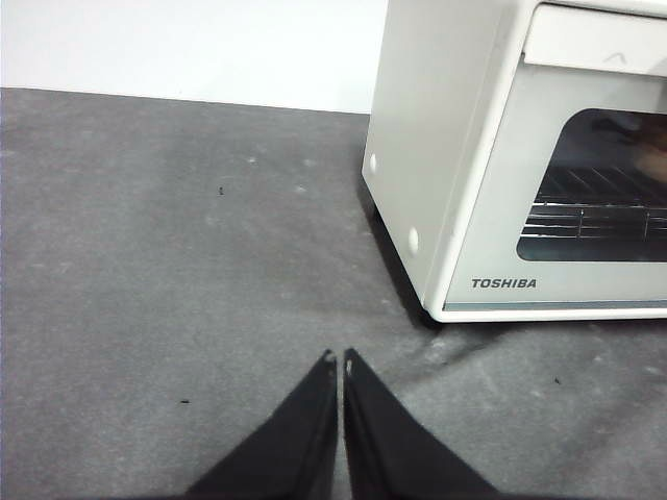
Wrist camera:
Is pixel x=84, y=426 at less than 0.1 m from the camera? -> no
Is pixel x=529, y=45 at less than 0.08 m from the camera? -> no
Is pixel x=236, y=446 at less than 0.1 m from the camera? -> no
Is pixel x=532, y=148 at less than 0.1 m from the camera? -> no
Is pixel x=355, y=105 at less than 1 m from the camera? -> yes
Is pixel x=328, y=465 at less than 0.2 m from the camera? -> yes
